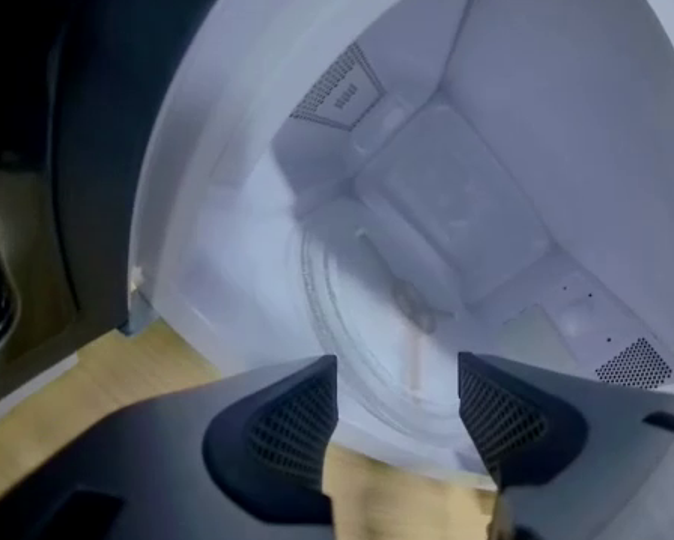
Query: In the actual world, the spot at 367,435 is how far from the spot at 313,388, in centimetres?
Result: Close to 4.8 centimetres.
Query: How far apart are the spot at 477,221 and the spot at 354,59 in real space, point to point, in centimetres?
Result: Close to 27.0 centimetres.
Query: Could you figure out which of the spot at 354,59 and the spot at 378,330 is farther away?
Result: That's the spot at 378,330.
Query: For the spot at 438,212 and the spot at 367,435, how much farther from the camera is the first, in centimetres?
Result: Around 19.3 centimetres, I think.
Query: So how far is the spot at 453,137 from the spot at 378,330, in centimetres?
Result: I'd say 24.9 centimetres.
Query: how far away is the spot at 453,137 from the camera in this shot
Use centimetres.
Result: Approximately 23.0 centimetres.
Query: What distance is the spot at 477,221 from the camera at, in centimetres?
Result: It's roughly 27.8 centimetres from the lens.
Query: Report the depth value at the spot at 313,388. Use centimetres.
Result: It's 8.1 centimetres away.
